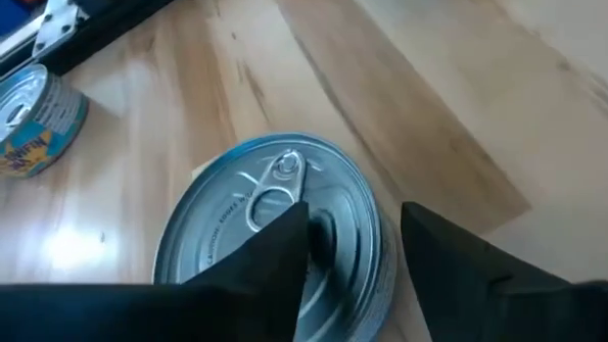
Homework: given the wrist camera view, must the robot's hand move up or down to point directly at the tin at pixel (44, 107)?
up
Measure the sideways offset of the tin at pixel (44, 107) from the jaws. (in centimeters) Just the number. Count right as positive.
-22
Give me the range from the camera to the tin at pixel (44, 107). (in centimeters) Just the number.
24
